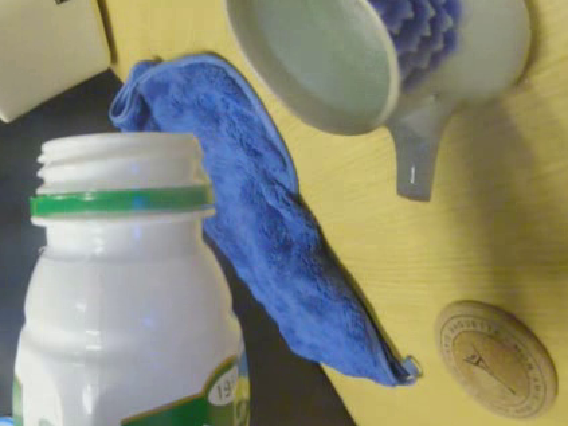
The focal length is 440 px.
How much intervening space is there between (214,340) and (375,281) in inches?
11.41

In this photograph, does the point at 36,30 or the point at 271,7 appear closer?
the point at 271,7

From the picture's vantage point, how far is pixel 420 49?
0.102 m

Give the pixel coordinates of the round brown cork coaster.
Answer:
(496,358)

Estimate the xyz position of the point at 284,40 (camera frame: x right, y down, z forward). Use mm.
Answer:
(5, -66, 136)

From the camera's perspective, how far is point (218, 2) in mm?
277

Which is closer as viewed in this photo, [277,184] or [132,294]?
[132,294]

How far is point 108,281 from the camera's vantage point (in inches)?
3.04

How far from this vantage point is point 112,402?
7.1cm

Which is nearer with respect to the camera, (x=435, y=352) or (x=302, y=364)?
(x=435, y=352)

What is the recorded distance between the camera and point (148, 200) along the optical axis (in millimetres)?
81

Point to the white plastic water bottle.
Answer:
(129, 403)

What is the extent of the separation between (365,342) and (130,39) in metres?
0.436

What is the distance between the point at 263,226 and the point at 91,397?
32.0cm

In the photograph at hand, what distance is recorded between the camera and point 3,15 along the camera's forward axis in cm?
28.6

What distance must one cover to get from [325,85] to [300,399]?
54.6cm

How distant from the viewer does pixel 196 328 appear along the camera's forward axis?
0.084 metres

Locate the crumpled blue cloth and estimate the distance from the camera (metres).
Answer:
[270, 229], 0.386 metres

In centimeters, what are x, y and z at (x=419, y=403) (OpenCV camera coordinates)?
(16.2, 21.4, 40.0)

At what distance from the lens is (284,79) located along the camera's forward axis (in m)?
0.143
